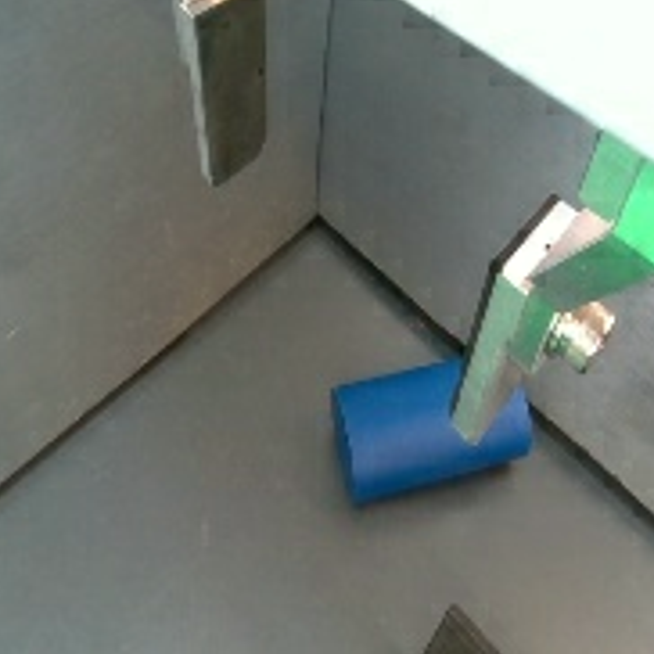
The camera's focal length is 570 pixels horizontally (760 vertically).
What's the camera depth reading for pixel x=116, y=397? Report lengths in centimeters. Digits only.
33.8

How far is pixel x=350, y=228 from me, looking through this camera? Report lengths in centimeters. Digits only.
40.0

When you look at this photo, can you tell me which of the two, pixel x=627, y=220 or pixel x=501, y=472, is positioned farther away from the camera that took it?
pixel x=501, y=472

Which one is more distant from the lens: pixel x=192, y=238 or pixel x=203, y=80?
pixel x=192, y=238

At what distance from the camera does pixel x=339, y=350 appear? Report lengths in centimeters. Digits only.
36.4

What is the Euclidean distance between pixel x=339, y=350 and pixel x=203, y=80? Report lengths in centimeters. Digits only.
22.5

